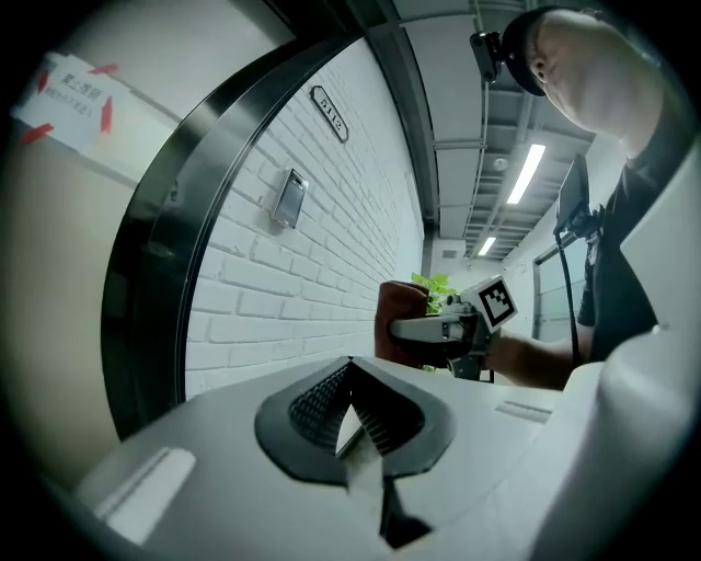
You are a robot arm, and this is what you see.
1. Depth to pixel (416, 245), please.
282.2 cm
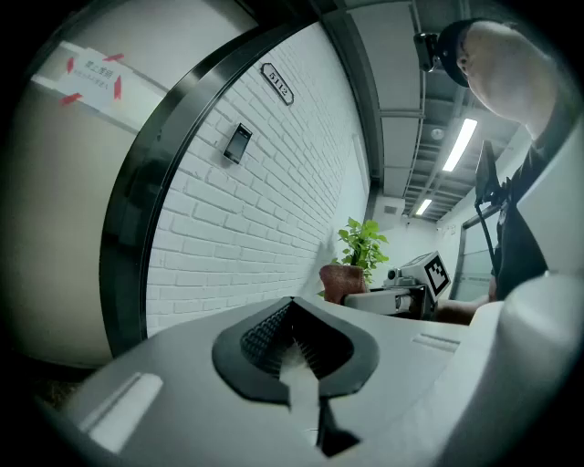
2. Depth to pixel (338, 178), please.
138.4 cm
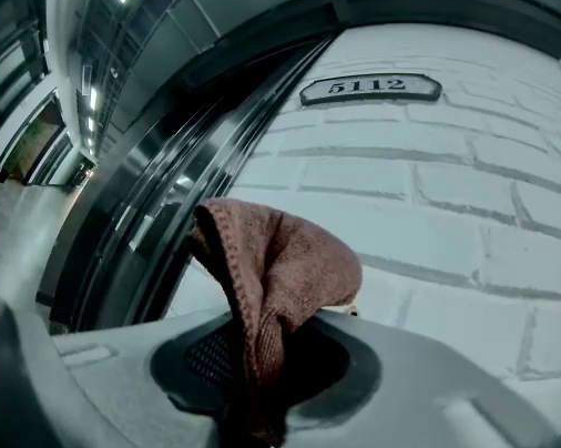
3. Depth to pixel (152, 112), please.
156.5 cm
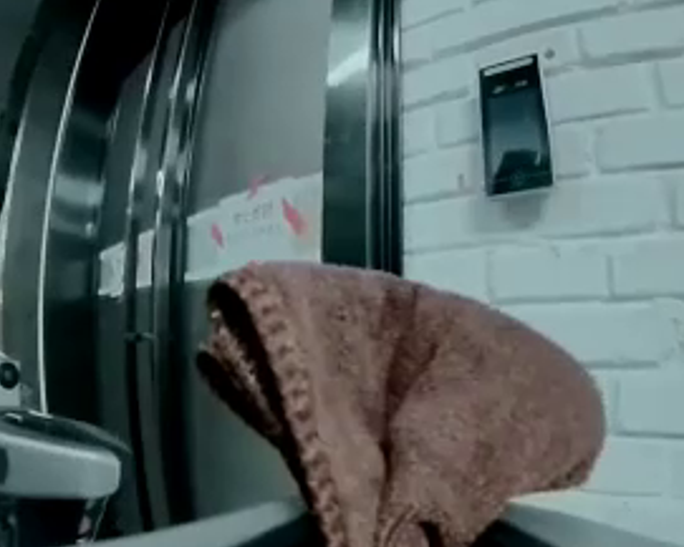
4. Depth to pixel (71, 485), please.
15.4 cm
